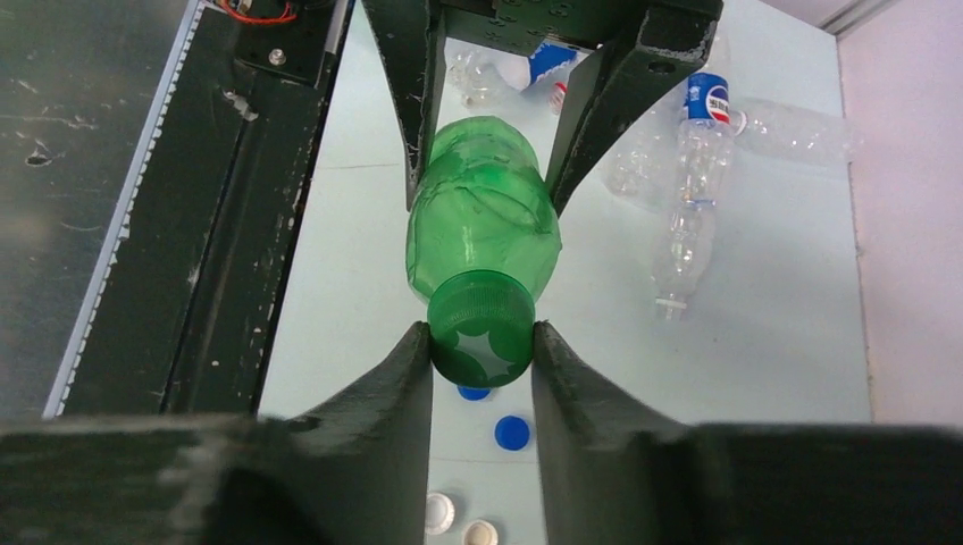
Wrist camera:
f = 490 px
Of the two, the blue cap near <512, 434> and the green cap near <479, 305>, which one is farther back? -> The blue cap
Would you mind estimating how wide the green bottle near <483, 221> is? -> Approximately 52 millimeters
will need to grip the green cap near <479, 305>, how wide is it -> Approximately 27 millimeters
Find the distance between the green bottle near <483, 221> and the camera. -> Approximately 158 millimeters
